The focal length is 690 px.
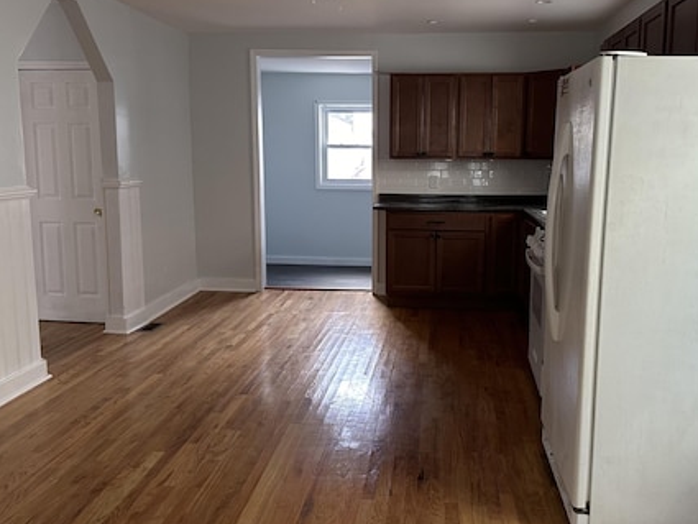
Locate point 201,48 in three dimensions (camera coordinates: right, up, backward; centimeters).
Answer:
(-136, 198, -653)

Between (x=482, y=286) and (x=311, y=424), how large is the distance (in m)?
2.85

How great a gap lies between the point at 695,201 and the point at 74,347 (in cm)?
418

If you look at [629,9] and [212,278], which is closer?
[629,9]

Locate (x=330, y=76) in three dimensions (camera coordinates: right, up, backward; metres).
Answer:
(-0.21, 2.20, -8.25)

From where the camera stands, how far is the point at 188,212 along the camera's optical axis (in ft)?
21.8

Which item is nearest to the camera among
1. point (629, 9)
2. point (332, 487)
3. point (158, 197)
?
point (332, 487)

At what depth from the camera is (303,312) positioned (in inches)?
235

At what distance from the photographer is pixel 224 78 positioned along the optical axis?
6542 millimetres

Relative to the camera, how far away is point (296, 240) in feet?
28.5

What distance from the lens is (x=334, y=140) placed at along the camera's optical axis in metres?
8.45

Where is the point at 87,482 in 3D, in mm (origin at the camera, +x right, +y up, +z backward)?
(-1079, -913, -2936)

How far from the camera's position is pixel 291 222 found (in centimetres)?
864

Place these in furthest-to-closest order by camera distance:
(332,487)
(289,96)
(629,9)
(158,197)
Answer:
1. (289,96)
2. (158,197)
3. (629,9)
4. (332,487)

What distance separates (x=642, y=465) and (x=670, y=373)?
343 mm

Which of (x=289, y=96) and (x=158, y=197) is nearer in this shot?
(x=158, y=197)

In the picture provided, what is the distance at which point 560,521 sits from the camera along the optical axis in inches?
100

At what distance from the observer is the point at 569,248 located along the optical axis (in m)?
2.57

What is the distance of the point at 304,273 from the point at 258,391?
13.3 ft

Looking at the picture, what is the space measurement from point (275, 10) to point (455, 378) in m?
3.07

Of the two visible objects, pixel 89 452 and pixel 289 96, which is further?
pixel 289 96

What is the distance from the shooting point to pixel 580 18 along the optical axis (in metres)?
5.50

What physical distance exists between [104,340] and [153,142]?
174 centimetres
